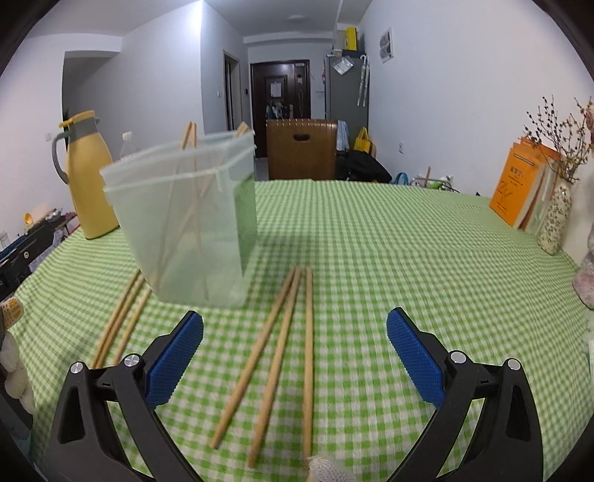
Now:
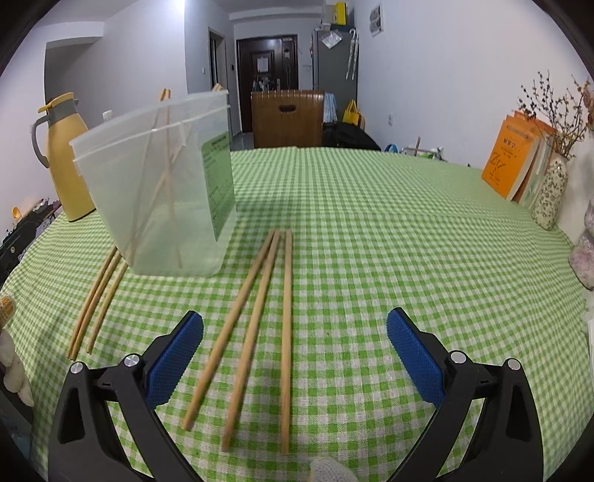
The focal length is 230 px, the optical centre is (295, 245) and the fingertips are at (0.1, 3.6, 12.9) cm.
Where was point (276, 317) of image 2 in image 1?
[299, 349]
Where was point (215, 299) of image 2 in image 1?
[241, 331]
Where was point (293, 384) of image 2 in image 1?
[314, 408]
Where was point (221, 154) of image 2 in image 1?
[247, 194]
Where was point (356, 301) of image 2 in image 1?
[371, 335]
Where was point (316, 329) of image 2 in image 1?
[335, 360]
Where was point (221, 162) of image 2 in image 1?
[247, 203]
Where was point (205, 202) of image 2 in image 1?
[232, 237]
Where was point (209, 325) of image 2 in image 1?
[235, 354]
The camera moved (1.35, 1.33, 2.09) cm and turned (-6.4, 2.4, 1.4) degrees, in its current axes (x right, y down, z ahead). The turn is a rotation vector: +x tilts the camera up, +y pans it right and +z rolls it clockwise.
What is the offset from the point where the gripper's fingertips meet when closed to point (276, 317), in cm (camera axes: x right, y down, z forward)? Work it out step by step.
Same point in image 1: (299, 349)
Lens distortion: small
Corrected for the turn = (299, 349) rotated by (6.4, -2.4, -1.4) degrees = (292, 319)
Parallax in x = 292 - 276 = 16 px
Pixels from centre = 292 - 295 = -3 px
Depth = (focal length * move right - pixels from centre * move ahead) / parallax = (230 * 1.35 - (-3) * 2.09) / 16 = (310.5 - (-6.27)) / 16 = 316.77 / 16 = 19.8 cm
Right of the camera ≈ -1.7 cm
Down from the camera ≈ 6.4 cm
Offset = (right, down, depth) - fingertips = (-1.7, 6.4, 19.8) - (0.1, 3.6, 12.9) = (-1.8, 2.8, 6.9) cm
Between the fingers? no
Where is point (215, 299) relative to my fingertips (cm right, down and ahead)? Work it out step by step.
Same point in image 1: (241, 331)
Lens distortion: small
Corrected for the turn = (241, 331) rotated by (6.4, -2.4, -1.4) degrees = (235, 305)
Parallax in x = 235 - 215 = 20 px
Pixels from centre = 235 - 295 = -60 px
Depth = (focal length * move right - pixels from centre * move ahead) / parallax = (230 * 1.35 - (-60) * 2.09) / 20 = (310.5 - (-125.4)) / 20 = 435.9 / 20 = 21.8 cm
Right of the camera ≈ -8.2 cm
Down from the camera ≈ 5.5 cm
Offset = (right, down, depth) - fingertips = (-8.2, 5.5, 21.8) - (0.1, 3.6, 12.9) = (-8.3, 1.9, 8.9) cm
Between the fingers? no
